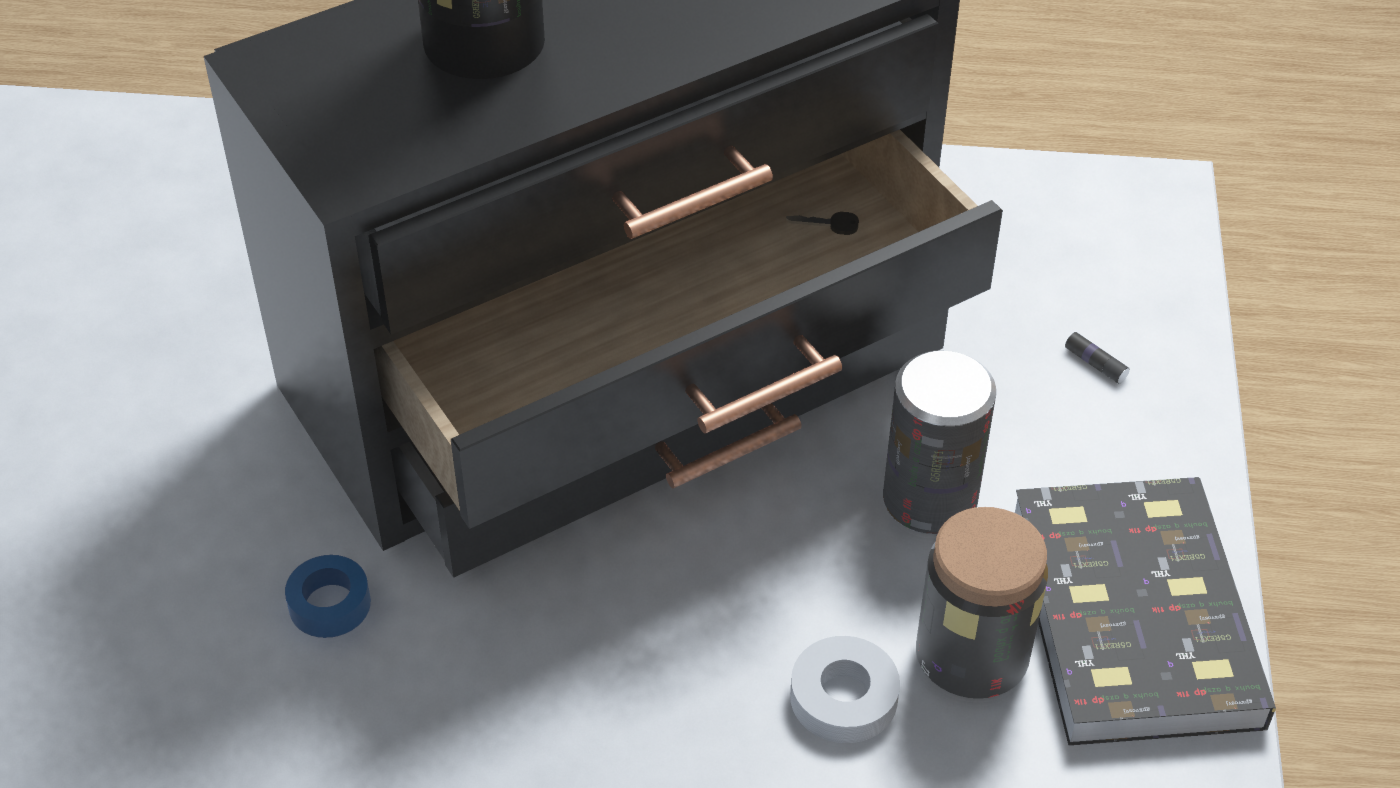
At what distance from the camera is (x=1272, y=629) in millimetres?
2385

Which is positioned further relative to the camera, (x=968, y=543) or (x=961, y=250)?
(x=961, y=250)

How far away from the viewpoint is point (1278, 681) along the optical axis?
2337 millimetres

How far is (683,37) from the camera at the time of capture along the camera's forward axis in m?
1.281

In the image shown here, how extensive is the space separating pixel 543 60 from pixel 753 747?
17.72 inches

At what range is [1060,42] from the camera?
3111 millimetres

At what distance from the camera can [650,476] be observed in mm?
1400

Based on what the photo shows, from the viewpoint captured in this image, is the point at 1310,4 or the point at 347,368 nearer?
the point at 347,368

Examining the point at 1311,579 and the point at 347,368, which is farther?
the point at 1311,579

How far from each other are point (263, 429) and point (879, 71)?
0.509m

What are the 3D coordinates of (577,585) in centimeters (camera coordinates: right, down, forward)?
(-8.2, 12.9, 137.3)

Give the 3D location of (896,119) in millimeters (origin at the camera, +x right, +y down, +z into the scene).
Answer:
(131, -184, 1366)

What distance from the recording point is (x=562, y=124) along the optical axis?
122.5 cm

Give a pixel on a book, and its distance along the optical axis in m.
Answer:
[1143, 614], 1.327 m

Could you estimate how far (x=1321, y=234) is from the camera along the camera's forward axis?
283.1 centimetres

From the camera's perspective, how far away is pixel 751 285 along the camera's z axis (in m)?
1.401

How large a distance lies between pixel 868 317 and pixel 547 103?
0.857 ft

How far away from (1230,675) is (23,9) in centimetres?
244.1
